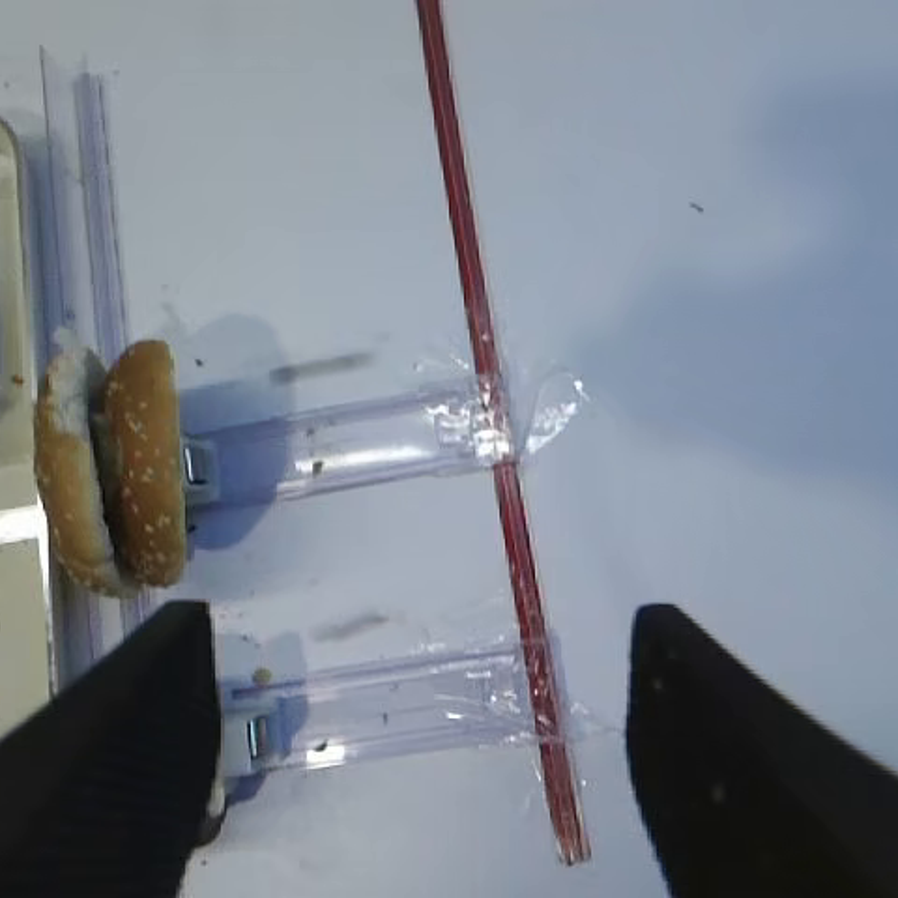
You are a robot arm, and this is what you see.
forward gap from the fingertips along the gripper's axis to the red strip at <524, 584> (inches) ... 8.8
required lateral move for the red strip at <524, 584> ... right
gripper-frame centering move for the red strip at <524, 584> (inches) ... right: 1.7, down: 5.0
